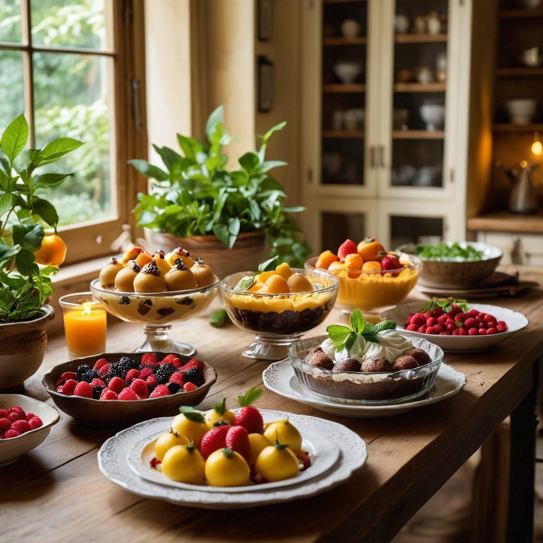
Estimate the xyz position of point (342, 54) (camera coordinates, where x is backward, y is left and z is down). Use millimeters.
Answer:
(-3553, -333, -1014)

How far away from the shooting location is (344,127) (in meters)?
3.62

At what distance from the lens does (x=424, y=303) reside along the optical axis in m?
1.81

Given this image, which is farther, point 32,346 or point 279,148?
point 279,148

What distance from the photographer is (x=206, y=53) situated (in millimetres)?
2953

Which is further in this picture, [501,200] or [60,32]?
[501,200]

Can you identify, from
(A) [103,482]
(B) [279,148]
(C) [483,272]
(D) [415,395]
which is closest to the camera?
(A) [103,482]

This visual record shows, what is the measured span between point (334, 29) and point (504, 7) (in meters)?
1.00

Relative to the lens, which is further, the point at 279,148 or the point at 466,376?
the point at 279,148

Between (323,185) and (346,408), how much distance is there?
2545 millimetres

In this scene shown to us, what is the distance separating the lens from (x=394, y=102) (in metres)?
3.56

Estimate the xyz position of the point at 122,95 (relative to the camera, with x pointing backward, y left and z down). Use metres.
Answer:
(-2.52, 0.50, -0.58)

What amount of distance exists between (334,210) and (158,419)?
2.65 metres

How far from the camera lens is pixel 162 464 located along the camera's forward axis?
941 millimetres

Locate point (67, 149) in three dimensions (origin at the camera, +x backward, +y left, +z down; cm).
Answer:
(-137, 37, -22)

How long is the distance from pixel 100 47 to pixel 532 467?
1802mm

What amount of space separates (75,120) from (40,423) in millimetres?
1472

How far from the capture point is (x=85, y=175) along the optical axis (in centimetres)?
242

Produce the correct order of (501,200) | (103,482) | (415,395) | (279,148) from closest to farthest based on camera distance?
1. (103,482)
2. (415,395)
3. (279,148)
4. (501,200)

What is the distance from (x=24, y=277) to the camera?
1533 mm

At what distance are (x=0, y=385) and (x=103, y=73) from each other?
4.58ft

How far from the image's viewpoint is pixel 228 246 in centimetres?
191

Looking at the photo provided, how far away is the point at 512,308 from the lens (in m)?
1.97
